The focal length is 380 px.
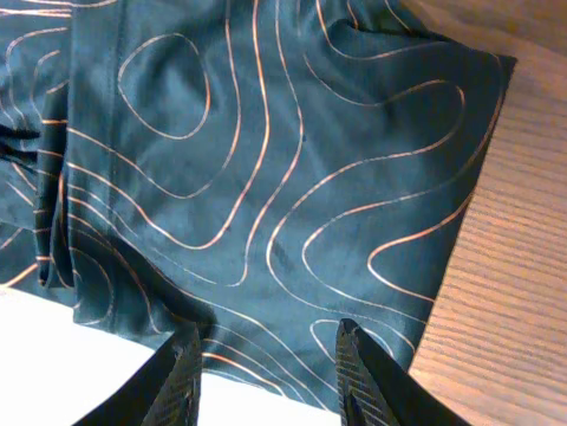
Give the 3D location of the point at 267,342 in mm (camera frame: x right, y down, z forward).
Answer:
(-9, 69, 205)

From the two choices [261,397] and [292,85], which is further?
[261,397]

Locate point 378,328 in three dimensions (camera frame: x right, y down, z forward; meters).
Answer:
(0.045, 0.055, 0.185)

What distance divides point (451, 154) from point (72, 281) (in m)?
0.177

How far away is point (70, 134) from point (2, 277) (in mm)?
112

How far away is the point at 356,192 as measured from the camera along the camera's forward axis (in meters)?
0.165

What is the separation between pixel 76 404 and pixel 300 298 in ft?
0.548

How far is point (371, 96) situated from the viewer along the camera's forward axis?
0.525 feet

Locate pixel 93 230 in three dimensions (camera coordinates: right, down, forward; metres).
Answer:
(-0.090, 0.008, 0.176)

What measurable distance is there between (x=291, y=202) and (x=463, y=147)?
0.073 meters

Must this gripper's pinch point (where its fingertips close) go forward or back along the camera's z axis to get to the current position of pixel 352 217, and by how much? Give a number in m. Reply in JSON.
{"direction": "forward", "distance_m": 0.072}

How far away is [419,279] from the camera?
0.170m

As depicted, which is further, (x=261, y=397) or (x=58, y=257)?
(x=261, y=397)

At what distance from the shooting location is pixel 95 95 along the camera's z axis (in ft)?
0.537

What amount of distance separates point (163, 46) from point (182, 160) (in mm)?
49

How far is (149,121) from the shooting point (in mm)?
169

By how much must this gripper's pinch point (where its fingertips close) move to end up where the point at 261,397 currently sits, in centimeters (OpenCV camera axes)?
(-0.8, 7.2, 12.6)

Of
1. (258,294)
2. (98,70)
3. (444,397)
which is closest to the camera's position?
(98,70)

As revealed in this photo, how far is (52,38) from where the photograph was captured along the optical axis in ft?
0.568

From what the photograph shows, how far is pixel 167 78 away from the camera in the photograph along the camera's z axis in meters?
0.164

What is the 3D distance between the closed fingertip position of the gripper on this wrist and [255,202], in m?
0.088

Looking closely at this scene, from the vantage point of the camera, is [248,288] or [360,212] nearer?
[360,212]

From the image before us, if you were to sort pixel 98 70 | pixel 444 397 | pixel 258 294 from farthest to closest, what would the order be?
pixel 444 397 → pixel 258 294 → pixel 98 70

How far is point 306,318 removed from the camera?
194 mm

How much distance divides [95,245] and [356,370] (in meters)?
0.146

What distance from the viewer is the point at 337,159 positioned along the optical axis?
165 mm

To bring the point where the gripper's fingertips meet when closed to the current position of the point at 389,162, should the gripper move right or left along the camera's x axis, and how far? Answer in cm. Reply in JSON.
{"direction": "right", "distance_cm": 4.8}
